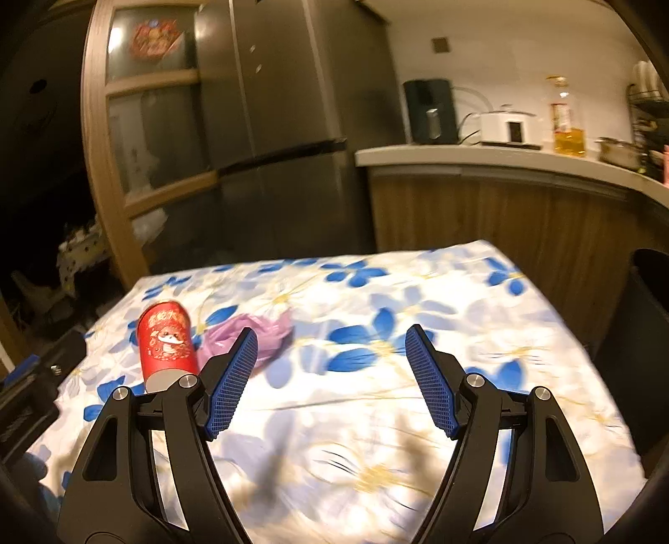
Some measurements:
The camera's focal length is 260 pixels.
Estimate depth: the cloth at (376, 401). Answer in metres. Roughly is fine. 0.17 metres
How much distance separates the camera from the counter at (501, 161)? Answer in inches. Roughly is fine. 22 inches
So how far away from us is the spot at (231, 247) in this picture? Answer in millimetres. 1319 millimetres
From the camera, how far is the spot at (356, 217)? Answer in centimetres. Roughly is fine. 85 centimetres
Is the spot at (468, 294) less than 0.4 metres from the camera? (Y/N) Y
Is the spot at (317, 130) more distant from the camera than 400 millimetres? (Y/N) Y
